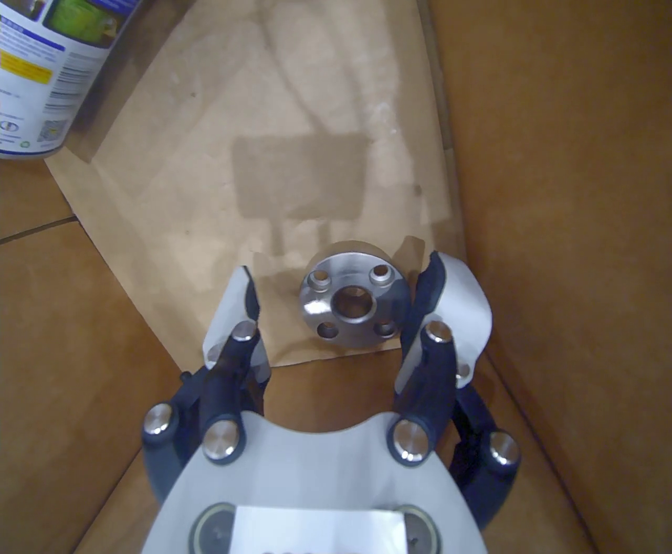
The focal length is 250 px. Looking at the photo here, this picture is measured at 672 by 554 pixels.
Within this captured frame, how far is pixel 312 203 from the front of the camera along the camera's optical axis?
0.428 feet

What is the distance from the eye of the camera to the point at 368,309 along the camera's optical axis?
134 millimetres

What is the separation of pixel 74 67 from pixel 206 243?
94 millimetres

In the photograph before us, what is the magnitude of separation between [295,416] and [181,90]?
0.600 ft

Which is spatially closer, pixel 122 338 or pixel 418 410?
pixel 418 410

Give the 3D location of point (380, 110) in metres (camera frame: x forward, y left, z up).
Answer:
(0.108, -0.026, 0.072)

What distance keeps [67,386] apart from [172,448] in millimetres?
126

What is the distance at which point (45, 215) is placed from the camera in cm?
14.2

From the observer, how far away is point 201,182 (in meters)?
0.134

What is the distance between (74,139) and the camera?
133 millimetres

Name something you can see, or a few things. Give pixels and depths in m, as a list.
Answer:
- round machined steel flange (354,300): 0.137 m
- brown paper sheet (262,131): 0.119 m

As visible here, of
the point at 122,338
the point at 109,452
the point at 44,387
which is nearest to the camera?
the point at 44,387

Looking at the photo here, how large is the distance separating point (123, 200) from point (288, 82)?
0.117 meters

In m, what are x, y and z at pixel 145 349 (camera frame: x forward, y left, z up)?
(0.186, 0.132, -0.057)

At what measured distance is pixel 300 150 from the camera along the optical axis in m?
0.120

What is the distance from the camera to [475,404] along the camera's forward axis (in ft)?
0.251

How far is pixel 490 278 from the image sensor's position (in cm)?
10.4

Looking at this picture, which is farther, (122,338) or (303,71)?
(122,338)
